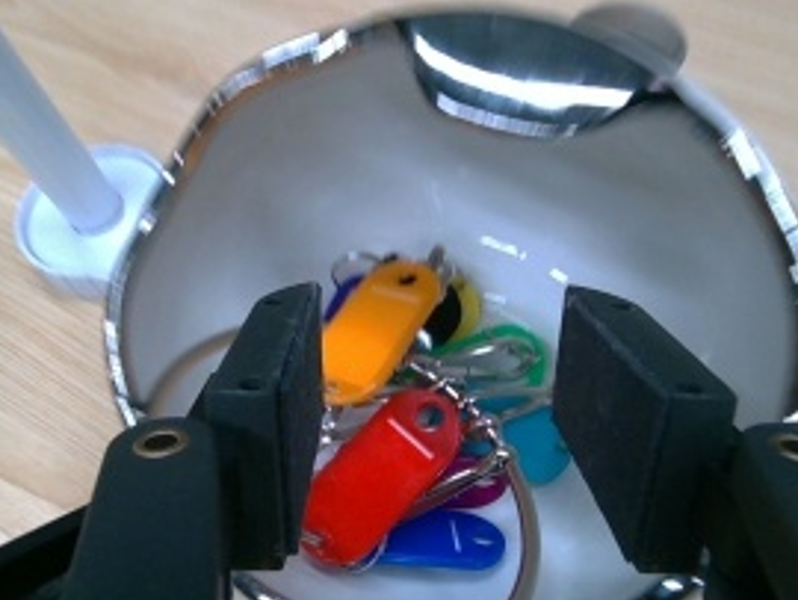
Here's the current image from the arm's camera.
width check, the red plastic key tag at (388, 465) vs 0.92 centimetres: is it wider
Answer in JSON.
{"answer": true}
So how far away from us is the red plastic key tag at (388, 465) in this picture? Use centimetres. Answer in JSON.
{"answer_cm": 14.9}
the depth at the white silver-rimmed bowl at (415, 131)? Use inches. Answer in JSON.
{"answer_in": 6.4}
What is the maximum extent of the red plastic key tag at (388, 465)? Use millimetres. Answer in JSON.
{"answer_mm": 47}
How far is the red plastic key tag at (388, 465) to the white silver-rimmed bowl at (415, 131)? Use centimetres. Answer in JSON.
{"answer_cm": 8.3}
